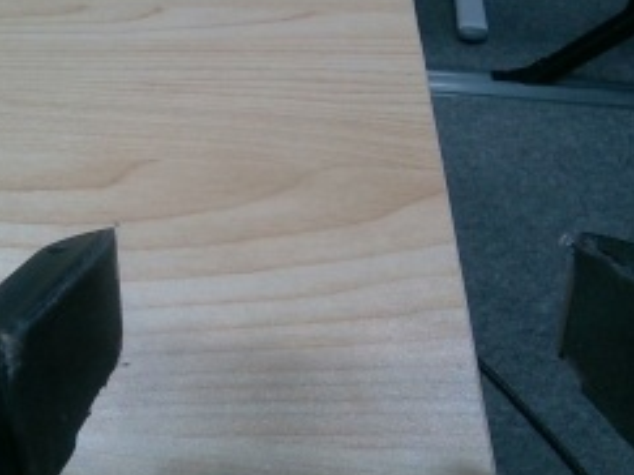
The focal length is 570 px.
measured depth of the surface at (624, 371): 82 millimeters
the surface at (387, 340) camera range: 137 millimeters
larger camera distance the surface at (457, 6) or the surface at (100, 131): the surface at (457, 6)
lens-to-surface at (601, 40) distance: 1105 millimeters
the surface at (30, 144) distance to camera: 178 millimeters
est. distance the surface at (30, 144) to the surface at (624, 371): 173 millimeters
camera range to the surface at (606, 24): 1098 millimeters
